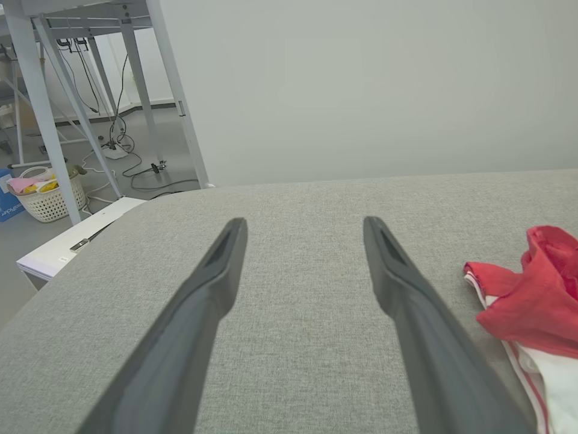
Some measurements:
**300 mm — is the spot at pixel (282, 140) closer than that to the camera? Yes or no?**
No.

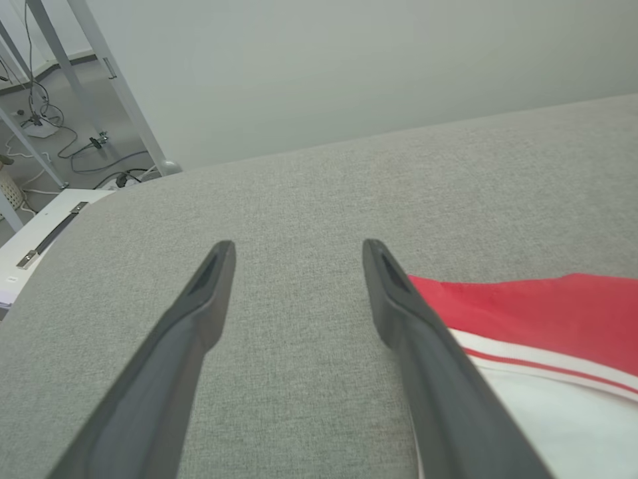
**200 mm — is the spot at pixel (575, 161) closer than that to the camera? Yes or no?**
No.

